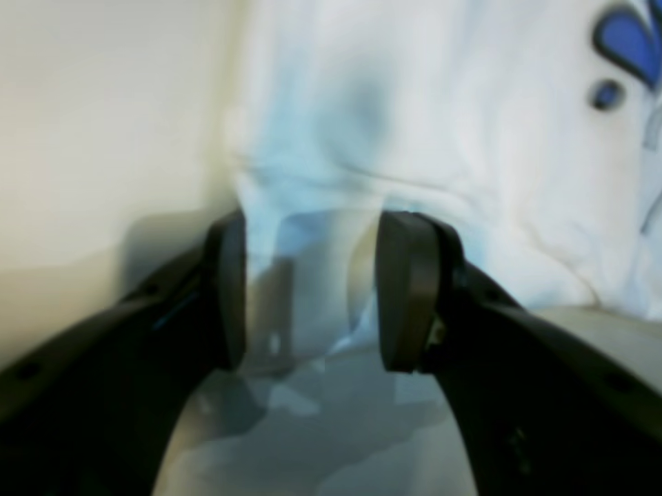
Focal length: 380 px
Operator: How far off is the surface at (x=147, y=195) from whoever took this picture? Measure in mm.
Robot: 116 millimeters
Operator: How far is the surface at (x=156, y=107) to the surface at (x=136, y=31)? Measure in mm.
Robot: 20 millimeters
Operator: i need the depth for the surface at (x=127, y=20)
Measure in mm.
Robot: 103 millimeters
